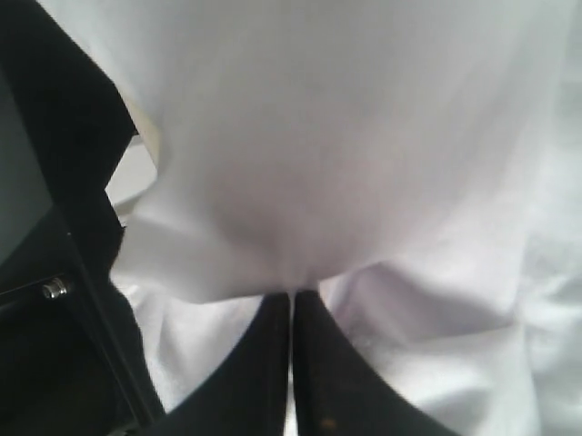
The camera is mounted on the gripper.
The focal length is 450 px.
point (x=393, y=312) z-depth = 5 inches
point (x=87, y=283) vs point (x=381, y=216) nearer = Point (x=381, y=216)
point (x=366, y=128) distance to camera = 4 inches
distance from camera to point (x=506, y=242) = 4 inches
